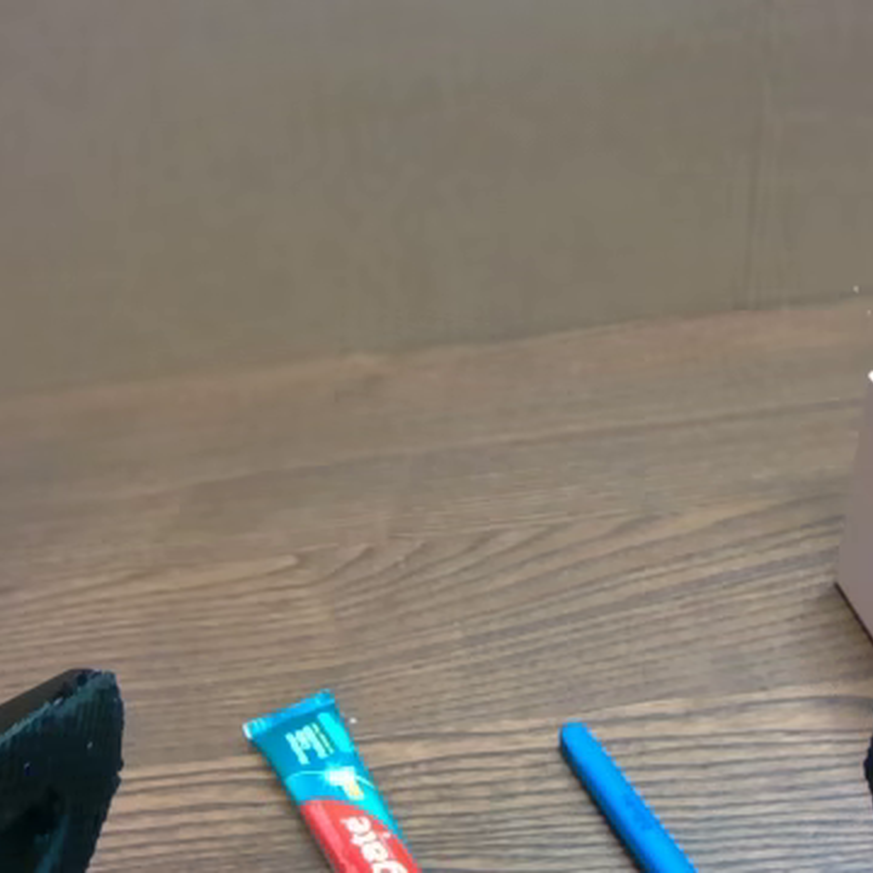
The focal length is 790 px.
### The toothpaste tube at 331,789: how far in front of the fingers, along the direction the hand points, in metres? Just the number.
0.112

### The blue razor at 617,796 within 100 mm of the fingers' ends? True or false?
false

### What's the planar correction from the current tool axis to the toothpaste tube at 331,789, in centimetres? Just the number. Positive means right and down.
[-5.3, 14.7]

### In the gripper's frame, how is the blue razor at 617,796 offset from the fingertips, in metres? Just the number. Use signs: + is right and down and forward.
[0.041, 0.143, 0.106]

